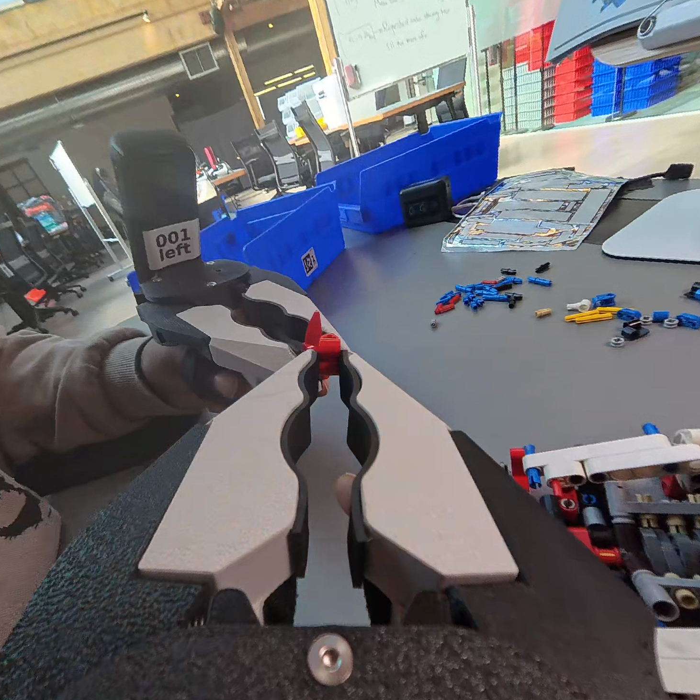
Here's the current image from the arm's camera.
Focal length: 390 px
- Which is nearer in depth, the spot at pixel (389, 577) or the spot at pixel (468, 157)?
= spot at pixel (389, 577)
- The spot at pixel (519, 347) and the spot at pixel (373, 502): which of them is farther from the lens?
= spot at pixel (519, 347)
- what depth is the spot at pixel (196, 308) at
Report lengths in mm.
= 229
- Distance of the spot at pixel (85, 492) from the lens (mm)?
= 309
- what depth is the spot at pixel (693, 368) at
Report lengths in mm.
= 243
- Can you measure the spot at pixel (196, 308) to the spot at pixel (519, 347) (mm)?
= 239
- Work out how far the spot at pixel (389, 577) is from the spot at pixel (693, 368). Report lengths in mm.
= 267
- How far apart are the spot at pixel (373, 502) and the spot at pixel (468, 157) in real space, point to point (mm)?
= 756
